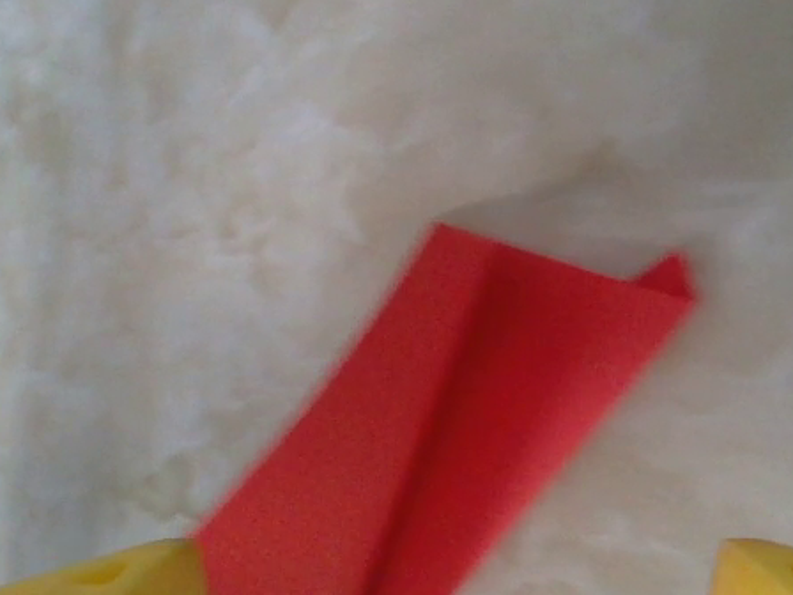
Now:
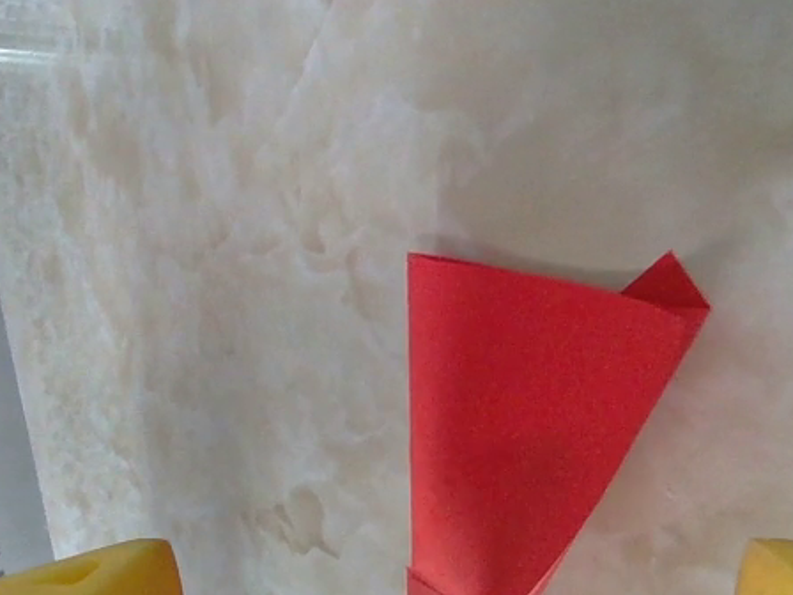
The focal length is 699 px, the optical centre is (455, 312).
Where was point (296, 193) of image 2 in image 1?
[218, 188]
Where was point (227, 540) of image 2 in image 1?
[88, 518]
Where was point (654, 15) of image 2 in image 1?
[511, 71]
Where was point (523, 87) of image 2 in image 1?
[415, 114]
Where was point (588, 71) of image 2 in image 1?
[463, 106]
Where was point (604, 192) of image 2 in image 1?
[464, 195]
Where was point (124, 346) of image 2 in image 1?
[14, 328]
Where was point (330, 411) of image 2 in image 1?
[215, 381]
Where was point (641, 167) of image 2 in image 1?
[491, 178]
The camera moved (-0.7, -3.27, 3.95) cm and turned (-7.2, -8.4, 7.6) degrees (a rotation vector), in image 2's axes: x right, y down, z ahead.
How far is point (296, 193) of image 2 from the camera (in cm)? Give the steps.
In image 1: (218, 188)
Lens distortion: small
Corrected for the turn = (218, 188) rotated by (7.2, 8.4, -7.6) degrees = (303, 128)
Parallax in y = 128 − 193 = -65 px
Pixels from centre = 128 − 312 = -184 px
Depth = (focal length × move down − pixels from centre × move ahead) / parallax = (699 × (-3.27) − (-184) × 3.95) / (-65) = (-2285.73 − (-726.8)) / (-65) = -1558.93 / (-65) = 24.0 cm
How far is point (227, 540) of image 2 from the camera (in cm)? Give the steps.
In image 1: (88, 518)
Lens distortion: small
Corrected for the turn = (88, 518) rotated by (7.2, 8.4, -7.6) degrees = (240, 452)
Parallax in y = 452 − 540 = -88 px
Pixels from centre = 452 − 312 = 140 px
Depth = (focal length × move down − pixels from centre × move ahead) / parallax = (699 × (-3.27) − 140 × 3.95) / (-88) = (-2285.73 − 553) / (-88) = -2838.73 / (-88) = 32.3 cm
